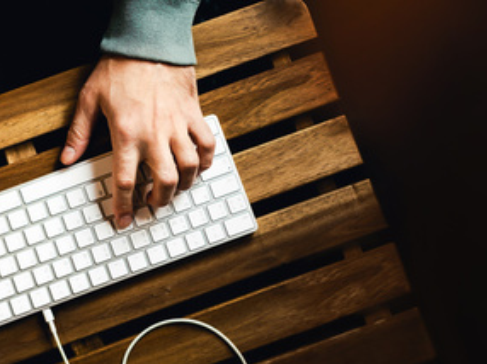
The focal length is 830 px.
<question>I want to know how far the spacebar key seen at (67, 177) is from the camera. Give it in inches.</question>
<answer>Close to 34.1 inches.</answer>
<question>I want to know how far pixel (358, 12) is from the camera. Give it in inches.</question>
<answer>Close to 48.5 inches.</answer>
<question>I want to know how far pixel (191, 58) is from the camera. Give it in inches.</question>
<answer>Close to 34.9 inches.</answer>
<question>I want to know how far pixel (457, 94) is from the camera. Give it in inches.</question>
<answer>Close to 47.0 inches.</answer>
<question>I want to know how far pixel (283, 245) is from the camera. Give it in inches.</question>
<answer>Close to 35.3 inches.</answer>
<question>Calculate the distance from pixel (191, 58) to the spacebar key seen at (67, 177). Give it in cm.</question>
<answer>About 18.1 centimeters, straight-line.</answer>
